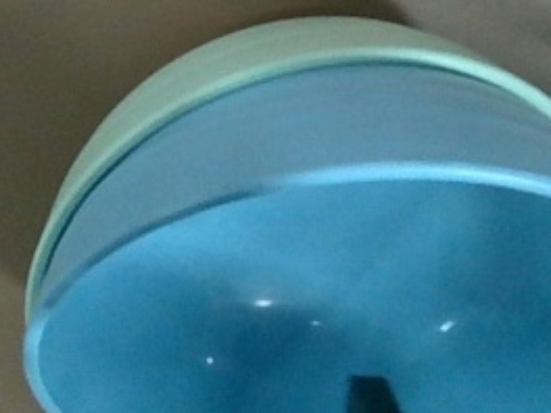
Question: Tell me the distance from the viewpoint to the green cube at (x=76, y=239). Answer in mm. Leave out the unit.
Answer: not in the image

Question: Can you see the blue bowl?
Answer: yes

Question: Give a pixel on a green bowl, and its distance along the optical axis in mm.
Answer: (x=241, y=57), 163 mm

